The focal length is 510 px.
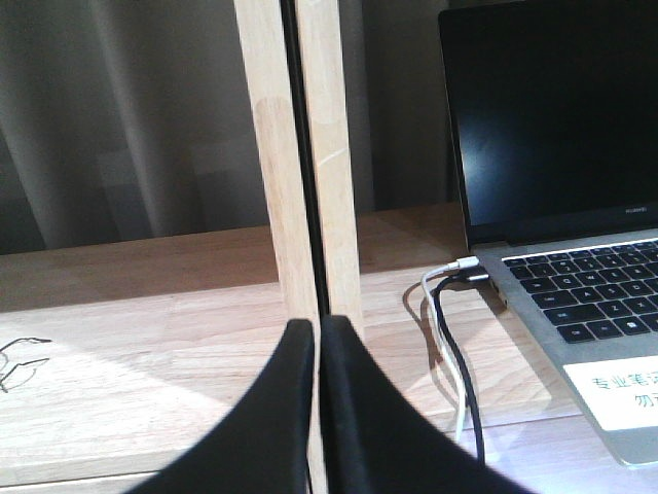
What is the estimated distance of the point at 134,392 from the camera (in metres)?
0.349

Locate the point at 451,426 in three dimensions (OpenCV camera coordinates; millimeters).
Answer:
(82, 122, 313)

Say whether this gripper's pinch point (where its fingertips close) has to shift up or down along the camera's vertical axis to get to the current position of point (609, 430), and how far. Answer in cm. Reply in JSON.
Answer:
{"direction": "down", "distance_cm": 8.1}

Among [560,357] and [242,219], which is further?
[242,219]

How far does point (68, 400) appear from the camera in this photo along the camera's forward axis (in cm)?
34.8

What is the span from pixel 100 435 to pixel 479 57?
16.49 inches

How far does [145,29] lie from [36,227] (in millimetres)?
272

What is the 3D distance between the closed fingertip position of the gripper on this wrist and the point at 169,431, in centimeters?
23.5

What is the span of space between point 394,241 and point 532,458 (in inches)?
9.52

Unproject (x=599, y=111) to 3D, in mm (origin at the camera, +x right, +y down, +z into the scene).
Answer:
(251, -101, 457)

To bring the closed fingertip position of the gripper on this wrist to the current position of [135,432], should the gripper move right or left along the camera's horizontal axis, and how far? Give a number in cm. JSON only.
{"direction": "left", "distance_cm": 11.2}

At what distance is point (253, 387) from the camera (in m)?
0.084

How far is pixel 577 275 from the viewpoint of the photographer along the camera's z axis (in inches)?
15.72

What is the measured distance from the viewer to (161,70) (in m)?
0.572

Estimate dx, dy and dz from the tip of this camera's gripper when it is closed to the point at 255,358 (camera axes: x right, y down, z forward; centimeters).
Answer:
(-4.5, 6.6, 24.7)

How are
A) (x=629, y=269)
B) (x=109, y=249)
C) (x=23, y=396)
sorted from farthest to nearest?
(x=109, y=249) → (x=629, y=269) → (x=23, y=396)

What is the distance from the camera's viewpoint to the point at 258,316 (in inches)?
16.34

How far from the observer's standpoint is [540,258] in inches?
16.69

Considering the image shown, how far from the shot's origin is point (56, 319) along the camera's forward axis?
0.444 meters

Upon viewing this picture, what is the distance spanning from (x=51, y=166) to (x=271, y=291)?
336 millimetres

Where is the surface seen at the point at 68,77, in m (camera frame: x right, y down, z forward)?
(-0.278, -0.165, 0.575)

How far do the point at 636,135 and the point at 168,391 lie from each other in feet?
1.416

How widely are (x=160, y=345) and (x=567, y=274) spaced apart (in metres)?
0.320

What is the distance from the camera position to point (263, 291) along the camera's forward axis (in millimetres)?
451

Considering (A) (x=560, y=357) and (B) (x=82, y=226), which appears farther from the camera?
(B) (x=82, y=226)

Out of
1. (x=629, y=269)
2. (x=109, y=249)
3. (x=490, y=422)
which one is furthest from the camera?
(x=109, y=249)

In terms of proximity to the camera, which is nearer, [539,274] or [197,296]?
[539,274]
